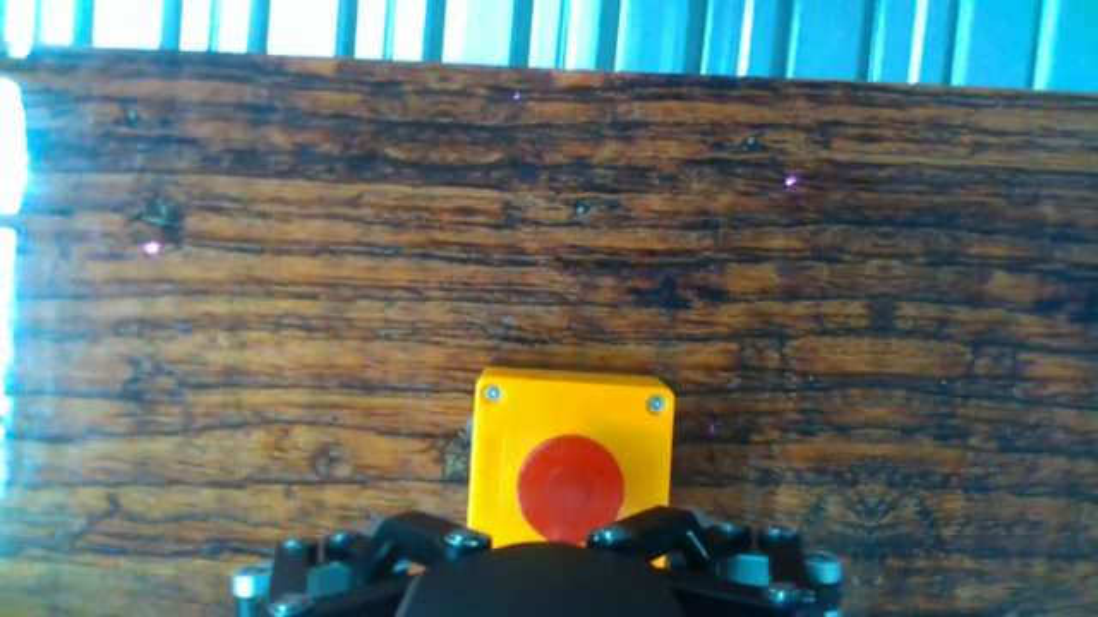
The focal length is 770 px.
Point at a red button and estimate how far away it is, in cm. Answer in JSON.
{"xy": [570, 477], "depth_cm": 28.7}
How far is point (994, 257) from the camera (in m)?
0.365
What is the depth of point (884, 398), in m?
0.367
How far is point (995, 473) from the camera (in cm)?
36.9
